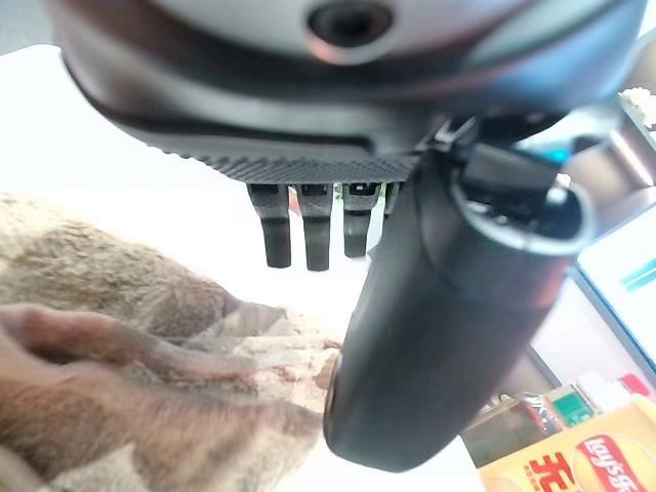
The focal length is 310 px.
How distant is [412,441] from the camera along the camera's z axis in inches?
2.78

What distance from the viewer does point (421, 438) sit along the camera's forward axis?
0.070m

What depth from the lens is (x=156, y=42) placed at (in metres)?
0.042

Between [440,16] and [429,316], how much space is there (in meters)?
0.042

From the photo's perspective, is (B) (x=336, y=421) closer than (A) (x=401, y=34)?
No

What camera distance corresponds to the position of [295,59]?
43 millimetres

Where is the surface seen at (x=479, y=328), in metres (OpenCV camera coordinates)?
(0.022, 0.011, 0.051)

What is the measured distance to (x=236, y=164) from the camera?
6.9 centimetres

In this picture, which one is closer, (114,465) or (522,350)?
(522,350)

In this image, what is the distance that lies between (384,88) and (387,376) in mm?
52

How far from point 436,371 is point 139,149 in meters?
0.220

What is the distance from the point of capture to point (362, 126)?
0.170 feet

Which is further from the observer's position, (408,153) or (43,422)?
(43,422)

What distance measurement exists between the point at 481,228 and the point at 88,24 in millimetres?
60

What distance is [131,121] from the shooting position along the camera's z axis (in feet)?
0.173

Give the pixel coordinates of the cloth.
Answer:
(123, 390)

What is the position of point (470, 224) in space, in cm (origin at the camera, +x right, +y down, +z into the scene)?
(1.8, -0.5, 4.5)

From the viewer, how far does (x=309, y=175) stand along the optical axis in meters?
0.078
